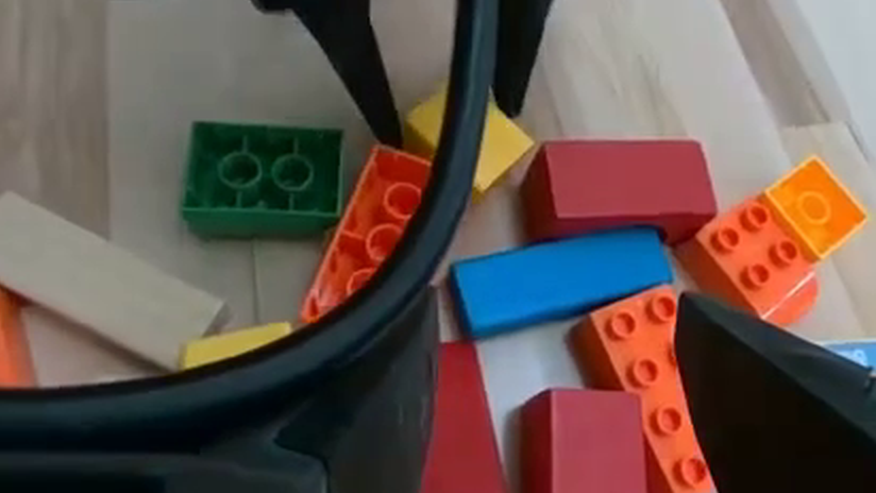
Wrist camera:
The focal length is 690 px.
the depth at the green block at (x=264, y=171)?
Roughly 22.5 cm
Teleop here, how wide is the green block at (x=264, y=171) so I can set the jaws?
Roughly 4.7 cm
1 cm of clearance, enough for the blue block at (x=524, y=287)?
No
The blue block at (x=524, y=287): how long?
Roughly 7.5 cm
